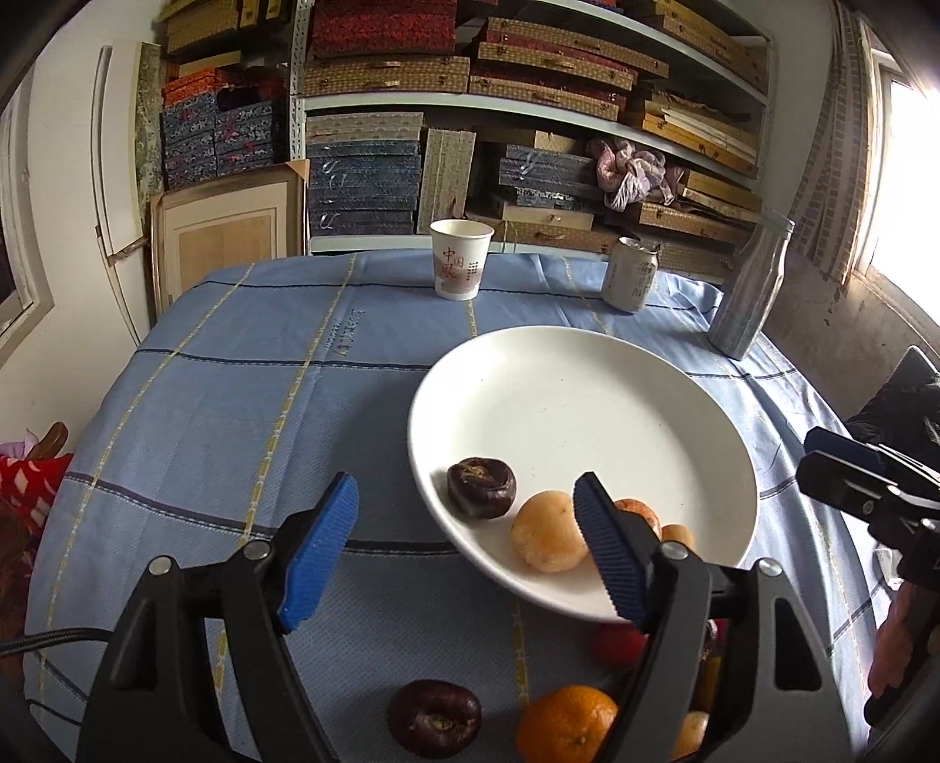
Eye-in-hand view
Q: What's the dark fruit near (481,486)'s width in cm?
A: 3.8
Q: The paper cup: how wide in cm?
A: 5.9
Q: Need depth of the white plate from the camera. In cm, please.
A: 28.7
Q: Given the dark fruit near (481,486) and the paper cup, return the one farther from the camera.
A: paper cup
